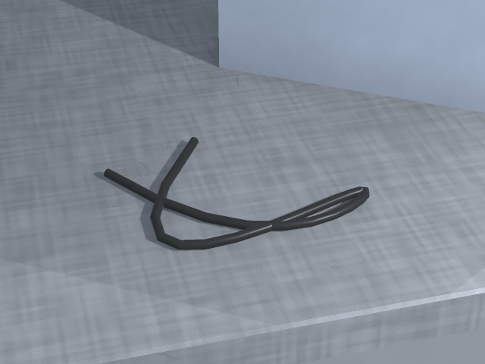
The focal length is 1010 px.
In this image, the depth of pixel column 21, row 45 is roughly 77 centimeters.
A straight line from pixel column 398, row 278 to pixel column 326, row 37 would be 22 centimeters long.
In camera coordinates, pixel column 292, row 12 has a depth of 69 centimeters.
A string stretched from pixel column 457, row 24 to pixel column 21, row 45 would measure 33 centimeters.
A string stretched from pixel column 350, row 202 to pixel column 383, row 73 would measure 14 centimeters.
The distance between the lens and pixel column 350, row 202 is 59 centimeters.
